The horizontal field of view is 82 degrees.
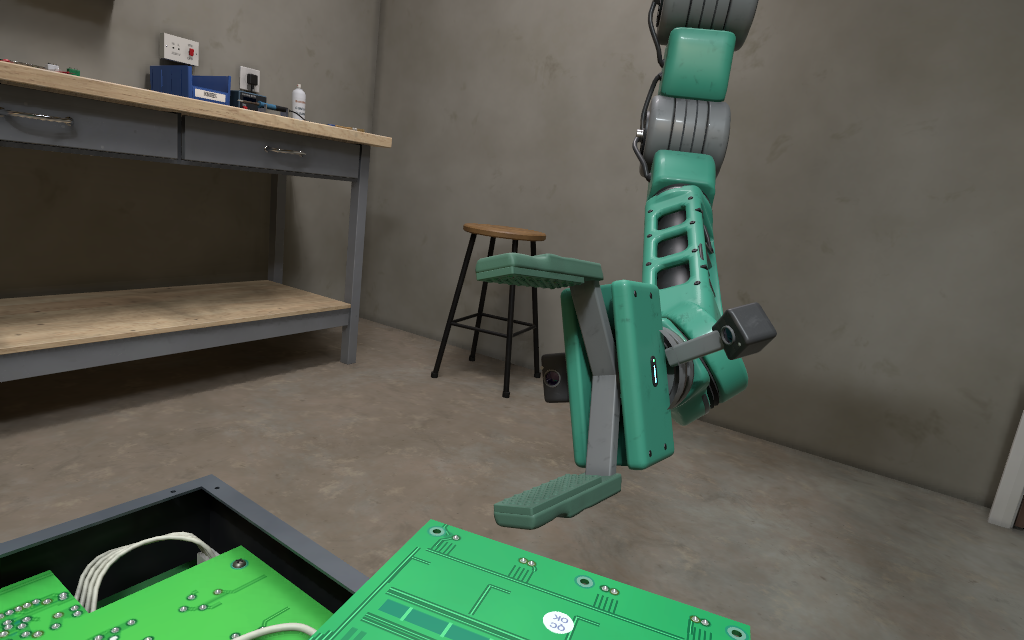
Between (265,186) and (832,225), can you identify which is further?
(265,186)

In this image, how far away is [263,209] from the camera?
8.243 ft

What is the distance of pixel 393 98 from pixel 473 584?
291.4cm

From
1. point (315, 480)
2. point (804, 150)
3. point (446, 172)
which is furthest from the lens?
point (446, 172)

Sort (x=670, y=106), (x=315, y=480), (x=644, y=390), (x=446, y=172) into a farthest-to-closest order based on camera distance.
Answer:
(x=446, y=172)
(x=315, y=480)
(x=670, y=106)
(x=644, y=390)

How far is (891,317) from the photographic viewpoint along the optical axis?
1856mm

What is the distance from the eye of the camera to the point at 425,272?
9.319 ft

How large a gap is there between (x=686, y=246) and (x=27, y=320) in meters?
1.807

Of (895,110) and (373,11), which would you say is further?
(373,11)

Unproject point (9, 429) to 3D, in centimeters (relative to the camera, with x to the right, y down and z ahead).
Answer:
(-128.3, 28.0, 151.8)

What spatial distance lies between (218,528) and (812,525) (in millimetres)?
1620

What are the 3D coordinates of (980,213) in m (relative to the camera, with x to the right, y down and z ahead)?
(1.347, -0.306, 1.710)

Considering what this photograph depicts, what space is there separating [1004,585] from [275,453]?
1796 millimetres

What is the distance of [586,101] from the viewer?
2.306 metres

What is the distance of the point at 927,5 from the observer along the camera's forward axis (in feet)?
5.637

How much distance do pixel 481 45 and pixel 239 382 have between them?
1671mm

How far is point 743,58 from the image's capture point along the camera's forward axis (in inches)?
78.45

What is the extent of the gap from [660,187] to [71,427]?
1.662 meters

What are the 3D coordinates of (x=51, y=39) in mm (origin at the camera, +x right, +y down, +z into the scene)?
(-1386, -844, 1789)

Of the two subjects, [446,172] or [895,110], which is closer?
[895,110]

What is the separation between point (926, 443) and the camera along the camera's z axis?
1846mm

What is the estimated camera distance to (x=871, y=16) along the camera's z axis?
179.2 cm

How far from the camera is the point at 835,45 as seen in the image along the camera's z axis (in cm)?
184.9
